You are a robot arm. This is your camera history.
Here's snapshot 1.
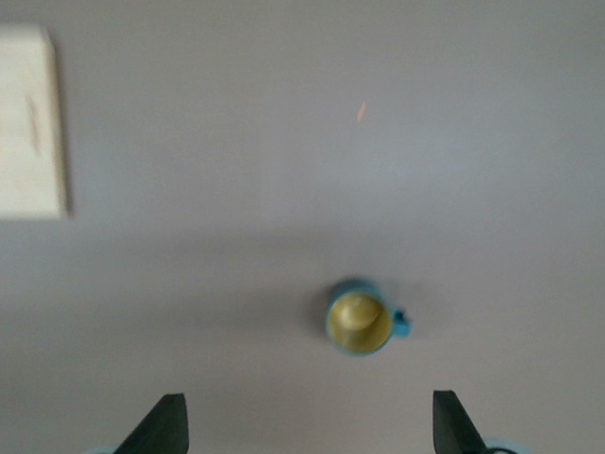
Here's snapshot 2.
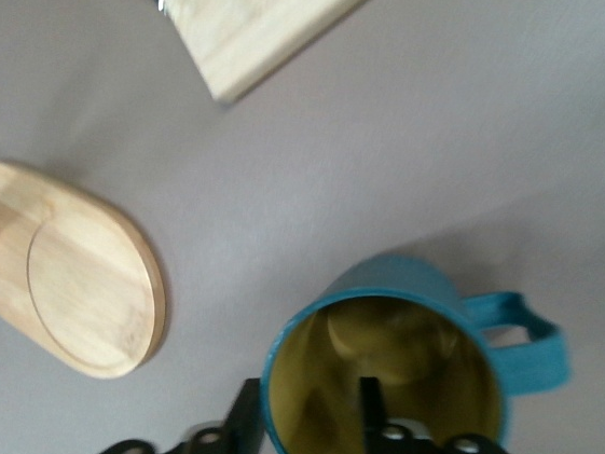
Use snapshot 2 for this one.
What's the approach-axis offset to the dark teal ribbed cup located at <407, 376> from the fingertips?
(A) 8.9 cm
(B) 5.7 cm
B
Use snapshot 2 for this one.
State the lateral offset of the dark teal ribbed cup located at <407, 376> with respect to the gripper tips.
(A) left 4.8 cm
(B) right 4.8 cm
B
